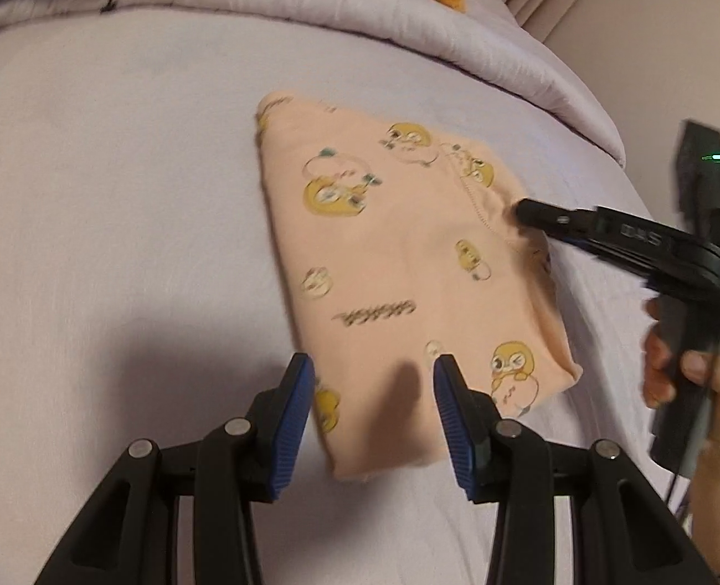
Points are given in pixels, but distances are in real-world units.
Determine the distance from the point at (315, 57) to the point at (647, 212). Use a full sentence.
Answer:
The distance from the point at (315, 57) to the point at (647, 212) is 655mm.
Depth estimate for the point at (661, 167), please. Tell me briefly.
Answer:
The point at (661, 167) lies at roughly 693mm from the camera.
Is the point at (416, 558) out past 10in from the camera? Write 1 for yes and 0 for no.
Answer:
0
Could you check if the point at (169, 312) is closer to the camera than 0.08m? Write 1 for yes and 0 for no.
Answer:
0
